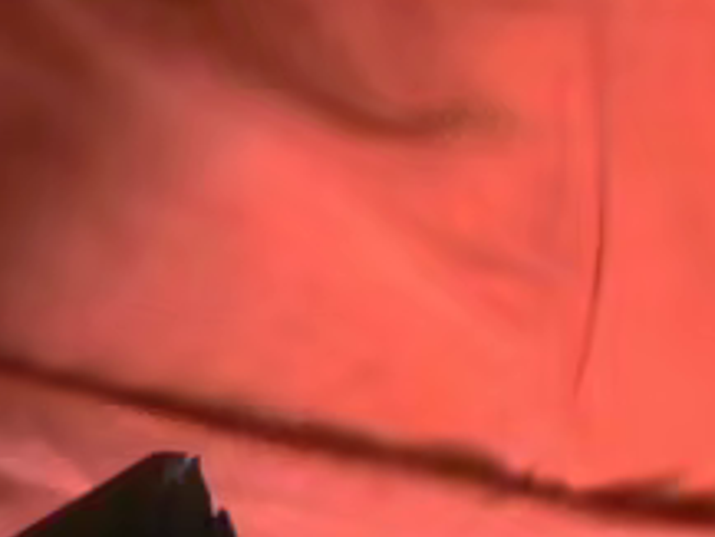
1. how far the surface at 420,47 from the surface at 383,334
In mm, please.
Straight line: 87 millimeters.
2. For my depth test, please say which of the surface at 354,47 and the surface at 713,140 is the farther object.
Farther: the surface at 354,47
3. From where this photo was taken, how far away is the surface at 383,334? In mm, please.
Depth: 330 millimeters.
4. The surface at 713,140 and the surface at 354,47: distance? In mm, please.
Straight line: 115 millimeters.
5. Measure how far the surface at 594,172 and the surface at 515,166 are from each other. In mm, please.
Close to 24 millimeters.
